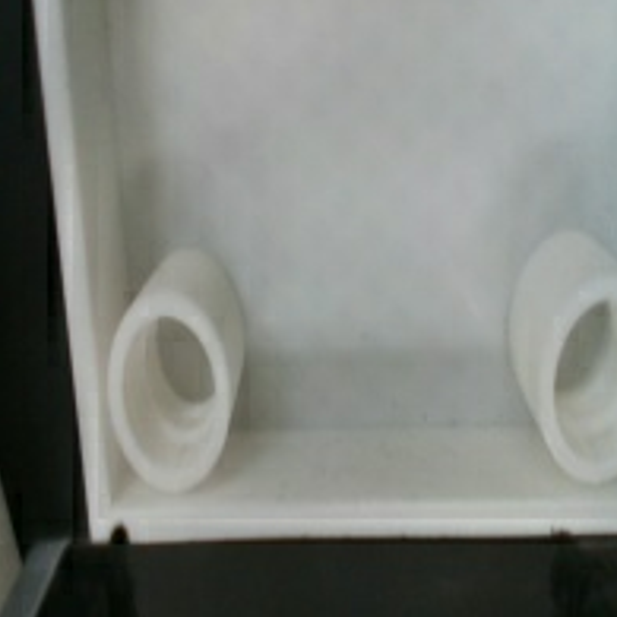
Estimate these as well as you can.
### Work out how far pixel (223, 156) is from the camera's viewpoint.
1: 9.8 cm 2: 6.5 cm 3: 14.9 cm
3

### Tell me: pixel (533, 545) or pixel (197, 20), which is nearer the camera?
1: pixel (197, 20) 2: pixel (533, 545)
1

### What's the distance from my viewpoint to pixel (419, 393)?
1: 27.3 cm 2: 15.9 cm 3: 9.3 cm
2

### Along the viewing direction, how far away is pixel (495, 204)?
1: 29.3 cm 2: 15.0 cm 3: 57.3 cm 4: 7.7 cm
2

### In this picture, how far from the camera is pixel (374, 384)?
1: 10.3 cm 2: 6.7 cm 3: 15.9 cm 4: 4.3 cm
3

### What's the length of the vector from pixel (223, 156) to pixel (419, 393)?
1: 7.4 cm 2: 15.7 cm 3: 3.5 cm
1

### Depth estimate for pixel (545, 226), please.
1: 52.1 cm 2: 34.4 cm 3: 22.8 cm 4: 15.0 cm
4

